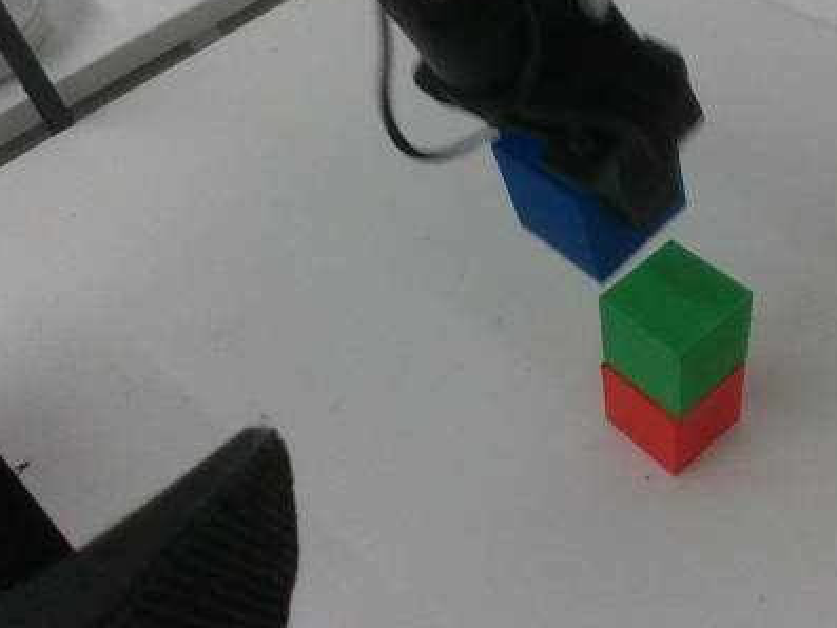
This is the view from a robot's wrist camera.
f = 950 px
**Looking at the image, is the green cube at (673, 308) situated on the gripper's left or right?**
The green cube at (673, 308)? right.

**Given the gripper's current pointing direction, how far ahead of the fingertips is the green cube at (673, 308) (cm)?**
About 29.1 cm along the axis.

